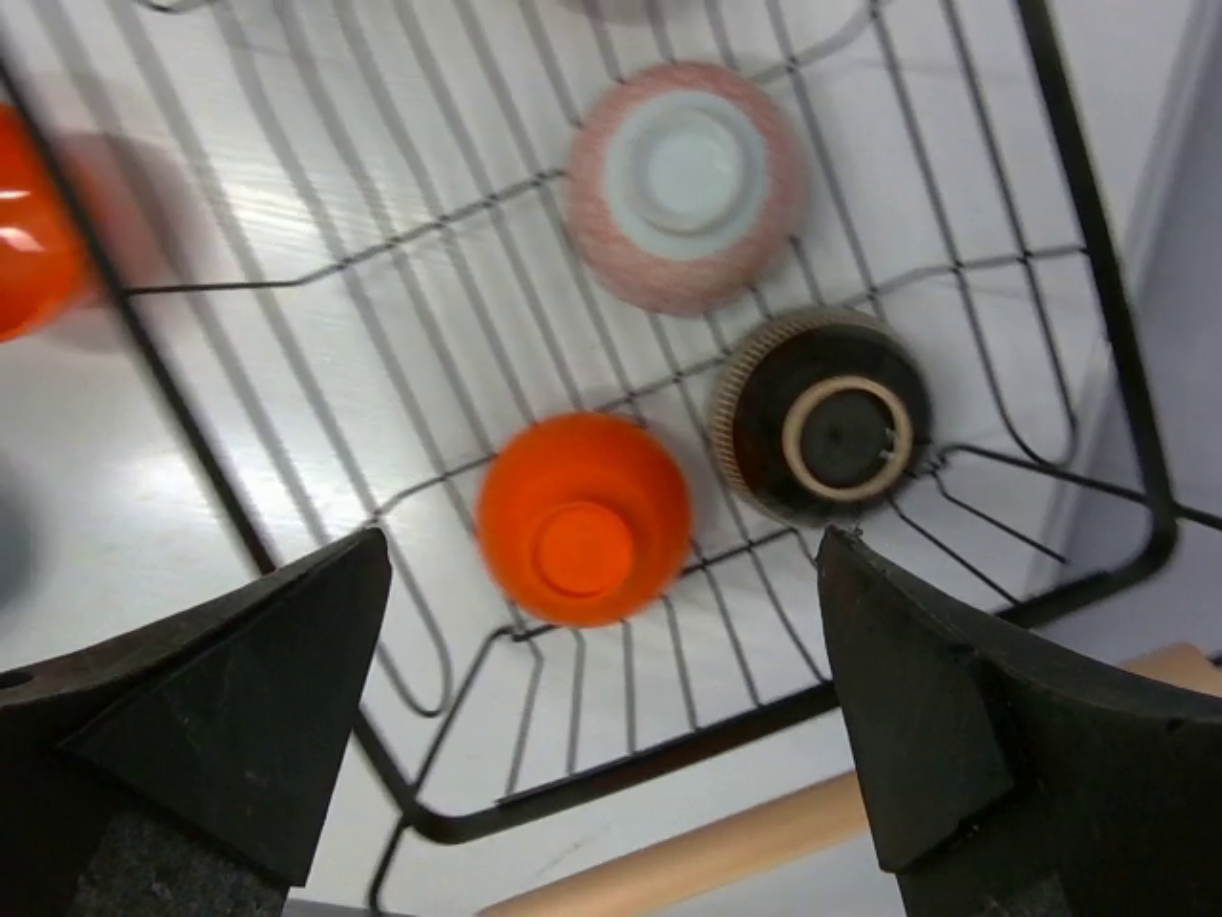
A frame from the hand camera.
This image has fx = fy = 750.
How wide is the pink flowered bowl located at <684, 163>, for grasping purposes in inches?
4.1 in

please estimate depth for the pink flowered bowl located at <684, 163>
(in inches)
12.1 in

